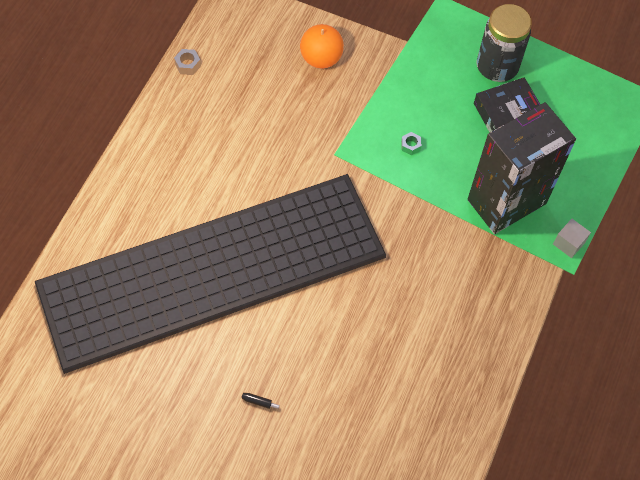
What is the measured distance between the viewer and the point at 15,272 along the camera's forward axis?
2.205 metres

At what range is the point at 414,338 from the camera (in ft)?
4.435

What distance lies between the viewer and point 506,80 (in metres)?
1.517

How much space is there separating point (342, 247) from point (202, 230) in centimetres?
18.4

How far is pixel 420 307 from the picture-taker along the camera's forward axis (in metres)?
1.370

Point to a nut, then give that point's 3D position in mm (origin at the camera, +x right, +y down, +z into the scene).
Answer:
[411,148], at (125, -125, 1457)

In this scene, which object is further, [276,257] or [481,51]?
[481,51]

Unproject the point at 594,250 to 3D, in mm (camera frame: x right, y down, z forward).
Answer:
(581, 22, 2258)

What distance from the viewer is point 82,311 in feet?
4.403

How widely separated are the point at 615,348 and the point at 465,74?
87.3cm

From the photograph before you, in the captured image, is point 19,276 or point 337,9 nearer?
point 19,276

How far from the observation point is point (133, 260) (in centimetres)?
137.1

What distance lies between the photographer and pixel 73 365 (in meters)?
1.311

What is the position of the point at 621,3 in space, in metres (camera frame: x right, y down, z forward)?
(0.720, -0.565, 2.548)

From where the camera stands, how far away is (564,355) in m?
2.153

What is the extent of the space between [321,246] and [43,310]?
36.2 centimetres

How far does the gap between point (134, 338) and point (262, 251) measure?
0.197m
